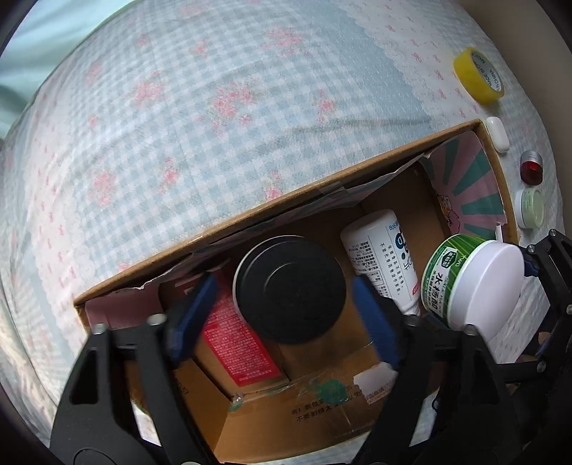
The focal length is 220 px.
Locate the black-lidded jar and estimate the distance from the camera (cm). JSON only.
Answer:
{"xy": [290, 290], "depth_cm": 7.6}

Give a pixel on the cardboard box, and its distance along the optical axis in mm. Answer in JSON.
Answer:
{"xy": [322, 404], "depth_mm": 132}

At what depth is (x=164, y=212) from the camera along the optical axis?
0.18m

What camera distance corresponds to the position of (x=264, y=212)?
0.307 feet

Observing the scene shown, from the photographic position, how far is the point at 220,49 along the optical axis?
0.19m

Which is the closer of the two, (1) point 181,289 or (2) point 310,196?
(2) point 310,196

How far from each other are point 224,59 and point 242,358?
0.947 ft

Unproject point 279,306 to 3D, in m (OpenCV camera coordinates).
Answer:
(-0.002, 0.032, 0.075)

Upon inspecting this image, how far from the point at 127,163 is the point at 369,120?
0.25 meters

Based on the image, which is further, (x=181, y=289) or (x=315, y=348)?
(x=315, y=348)

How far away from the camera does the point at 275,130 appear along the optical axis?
18.9 centimetres

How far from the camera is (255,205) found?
0.19m

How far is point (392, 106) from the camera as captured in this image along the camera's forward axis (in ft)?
0.64

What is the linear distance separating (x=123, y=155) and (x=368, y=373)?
319 mm

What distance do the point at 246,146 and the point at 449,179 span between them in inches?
7.54

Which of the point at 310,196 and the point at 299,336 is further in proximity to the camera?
the point at 310,196

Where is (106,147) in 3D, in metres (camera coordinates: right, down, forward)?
(-0.207, -0.082, 0.182)

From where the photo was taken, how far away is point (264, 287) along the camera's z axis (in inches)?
3.01

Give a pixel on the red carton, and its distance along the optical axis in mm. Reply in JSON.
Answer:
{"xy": [236, 343], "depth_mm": 144}

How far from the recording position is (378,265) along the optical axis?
15.1 centimetres
